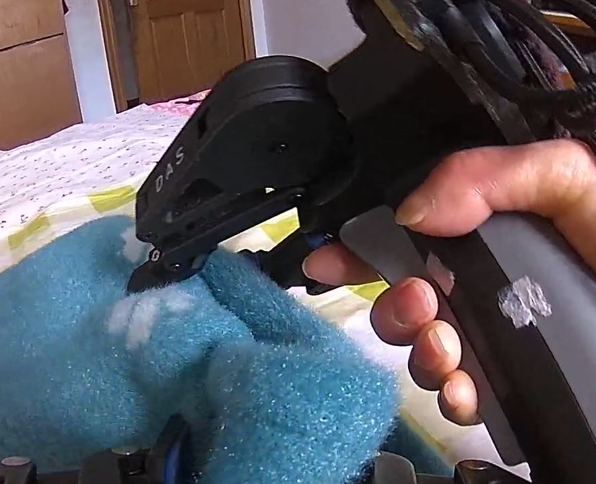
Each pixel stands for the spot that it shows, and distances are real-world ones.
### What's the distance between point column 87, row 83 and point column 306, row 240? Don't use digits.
Two hundred seventy-three centimetres

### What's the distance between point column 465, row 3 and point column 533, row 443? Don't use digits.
Eleven centimetres

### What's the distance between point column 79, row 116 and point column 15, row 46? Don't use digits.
Forty-seven centimetres

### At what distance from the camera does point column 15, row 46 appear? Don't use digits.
One hundred eighty-five centimetres

